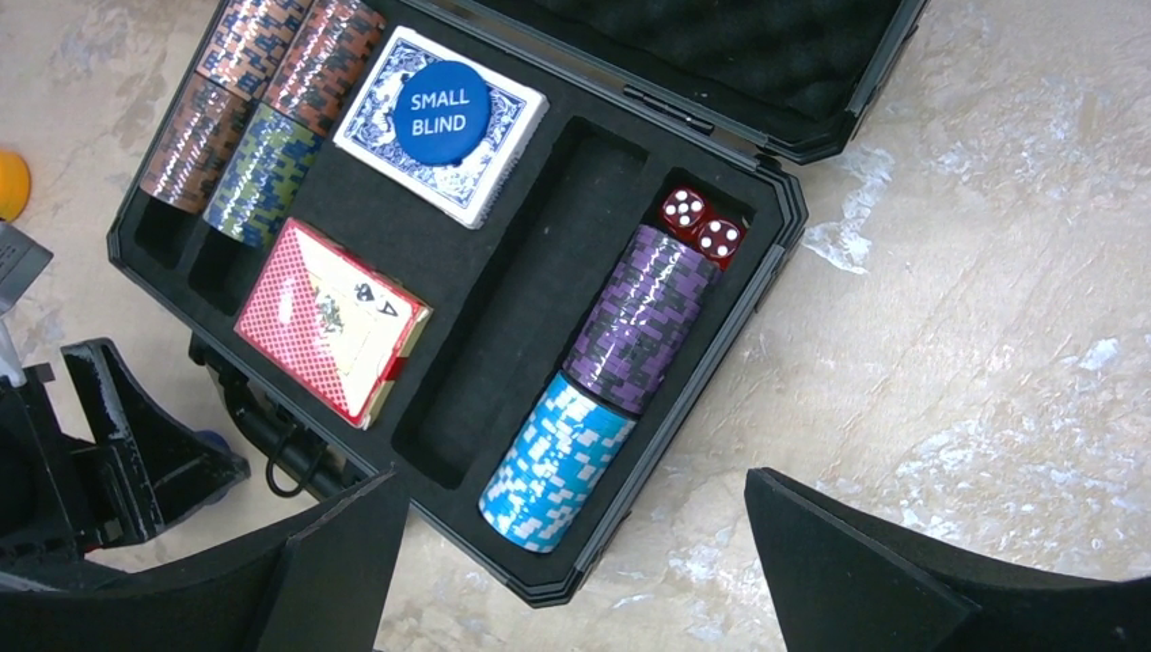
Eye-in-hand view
The blue deck near (496, 122) and the red deck near (334, 318) sit about 11.8 cm from each other.
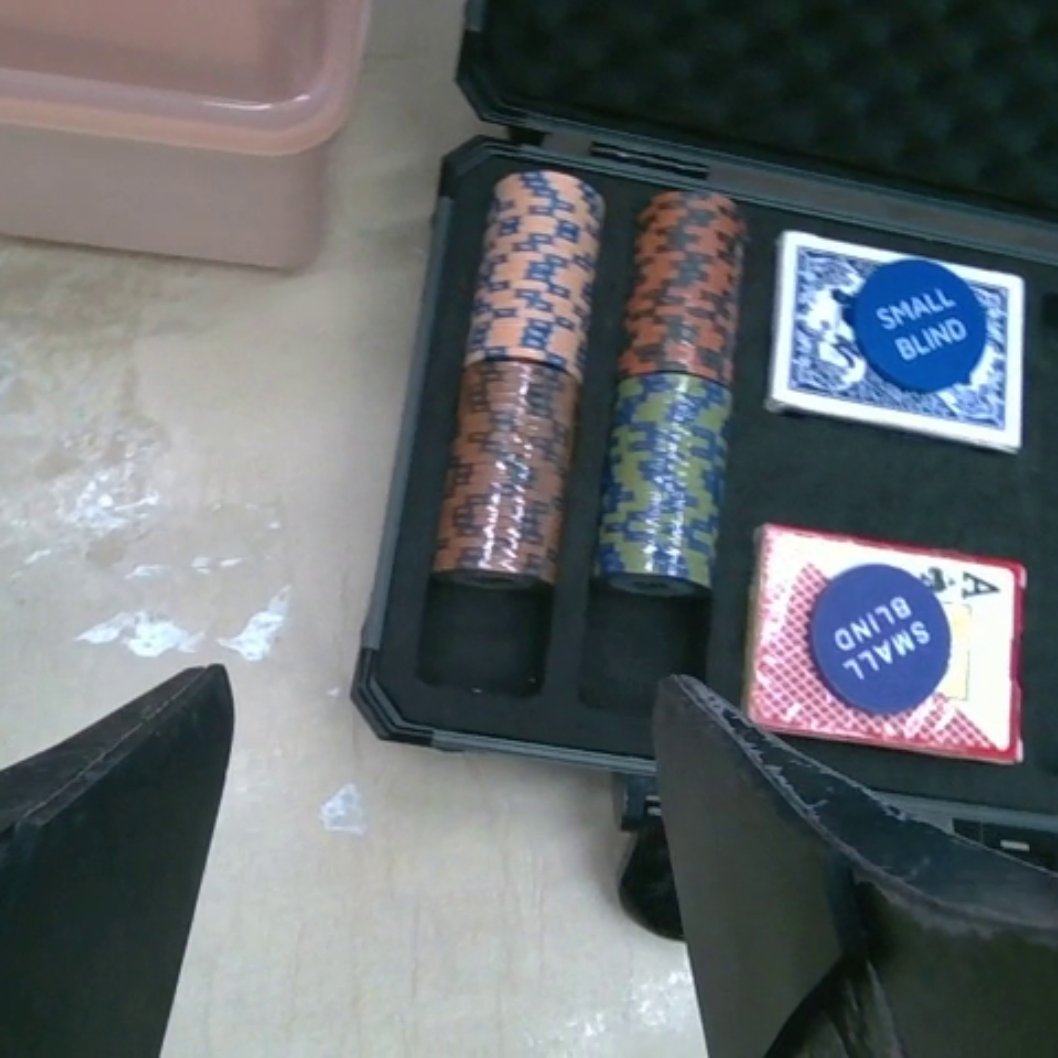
The blue disc near (920, 325) and the blue deck near (818, 364) sit about 3.9 cm from each other.
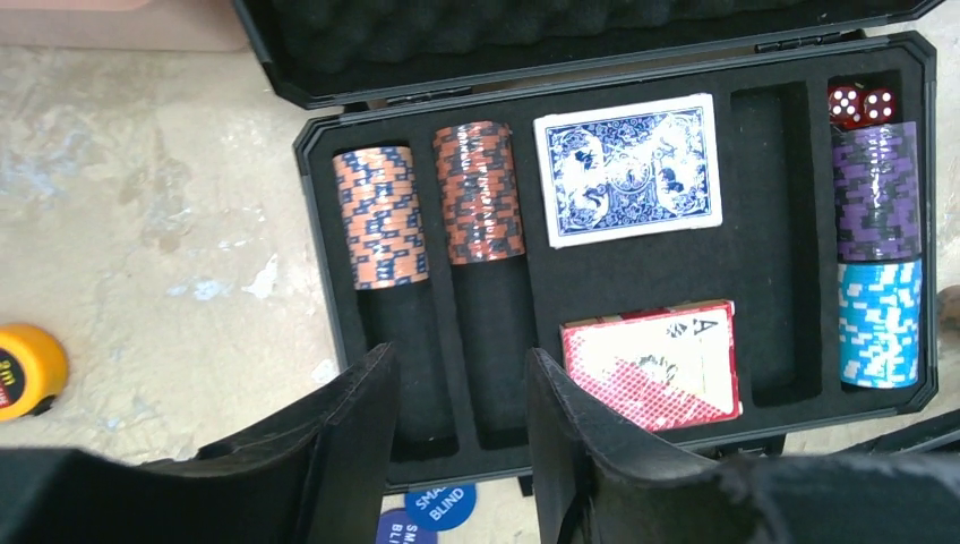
The mottled table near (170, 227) and the red deck near (653, 363) sit about 29.9 cm from each other.
